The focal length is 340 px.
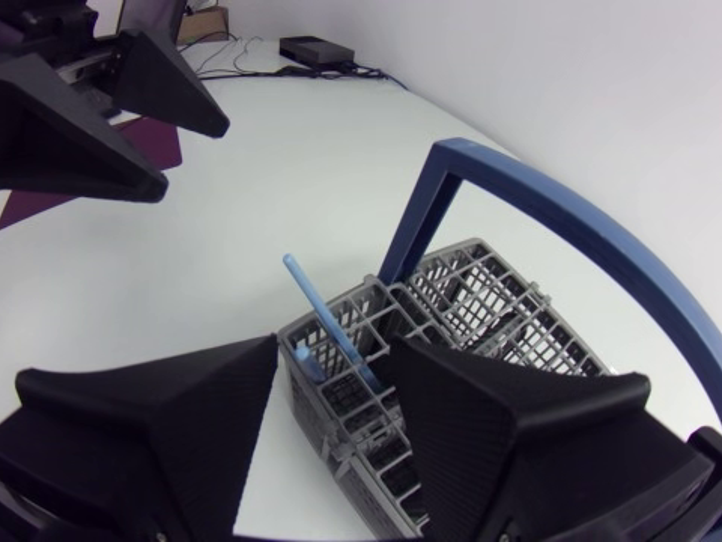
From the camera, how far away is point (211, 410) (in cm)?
6.6

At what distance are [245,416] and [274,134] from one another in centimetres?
51.5

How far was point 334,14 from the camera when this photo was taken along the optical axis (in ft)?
2.77

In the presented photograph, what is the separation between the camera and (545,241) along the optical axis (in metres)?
0.42

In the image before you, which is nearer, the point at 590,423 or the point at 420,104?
the point at 590,423

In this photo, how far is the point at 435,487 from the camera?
0.08 m

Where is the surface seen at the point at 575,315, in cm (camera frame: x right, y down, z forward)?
(25.3, 5.5, 34.4)

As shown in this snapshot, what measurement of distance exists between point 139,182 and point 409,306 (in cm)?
16.3

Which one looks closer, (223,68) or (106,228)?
(106,228)

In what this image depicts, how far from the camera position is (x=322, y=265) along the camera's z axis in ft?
1.13

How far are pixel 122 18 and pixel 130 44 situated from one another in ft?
3.81

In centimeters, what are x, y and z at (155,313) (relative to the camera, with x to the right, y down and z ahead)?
(-19.0, 4.2, 27.7)

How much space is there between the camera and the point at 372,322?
198 millimetres

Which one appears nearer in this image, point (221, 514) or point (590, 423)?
point (590, 423)

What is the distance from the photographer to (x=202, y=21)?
1417 millimetres

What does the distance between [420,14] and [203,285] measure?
739 mm

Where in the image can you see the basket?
[486, 294]

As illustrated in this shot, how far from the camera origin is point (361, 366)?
17.5cm
